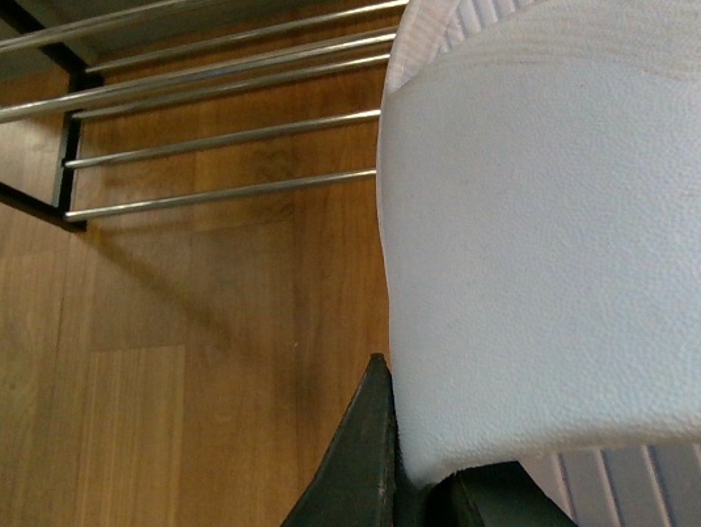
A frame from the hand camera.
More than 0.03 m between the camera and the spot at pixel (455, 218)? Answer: Yes
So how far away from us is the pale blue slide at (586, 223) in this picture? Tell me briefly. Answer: Roughly 0.061 m.
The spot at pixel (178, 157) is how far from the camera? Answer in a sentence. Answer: The camera is 0.620 m from the spot at pixel (178, 157).
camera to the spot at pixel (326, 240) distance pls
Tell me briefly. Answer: About 0.553 m from the camera.
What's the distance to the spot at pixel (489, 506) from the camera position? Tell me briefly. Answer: About 0.059 m from the camera.
